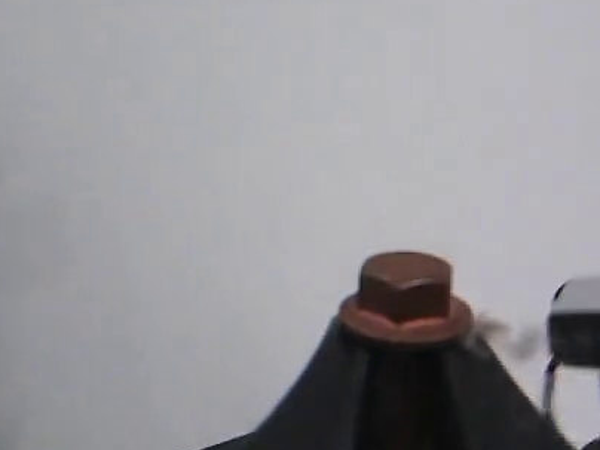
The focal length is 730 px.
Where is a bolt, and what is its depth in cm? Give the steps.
Pixel: (404, 291)
Edge pixels: (358, 287), (450, 287)
Apparent size = 450 − 358 = 92 px
Actual size ≈ 1.4 cm
Distance from the camera = focal length × actual size / apparent size = 730 × 1.4 / 92 = 11.1 cm
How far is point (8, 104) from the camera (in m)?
0.838
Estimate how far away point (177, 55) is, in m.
0.795
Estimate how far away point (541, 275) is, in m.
0.649
